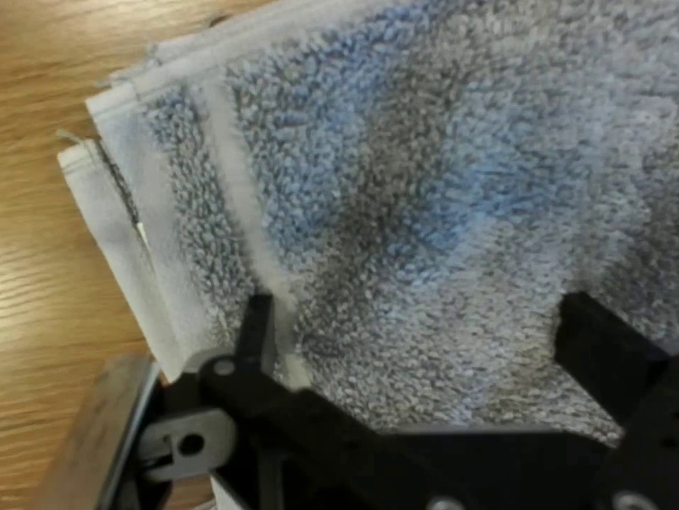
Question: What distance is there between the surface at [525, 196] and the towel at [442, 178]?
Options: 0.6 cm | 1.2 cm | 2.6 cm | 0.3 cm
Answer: 2.6 cm

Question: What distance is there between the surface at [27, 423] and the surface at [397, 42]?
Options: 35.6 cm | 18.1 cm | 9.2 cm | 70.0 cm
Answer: 18.1 cm

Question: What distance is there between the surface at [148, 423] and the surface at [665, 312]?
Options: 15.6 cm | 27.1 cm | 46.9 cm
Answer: 15.6 cm

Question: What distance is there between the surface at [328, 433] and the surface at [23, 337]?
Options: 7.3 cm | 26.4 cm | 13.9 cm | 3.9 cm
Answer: 13.9 cm

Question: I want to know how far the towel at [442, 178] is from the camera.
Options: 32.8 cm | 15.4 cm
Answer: 15.4 cm

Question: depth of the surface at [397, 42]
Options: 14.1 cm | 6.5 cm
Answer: 14.1 cm

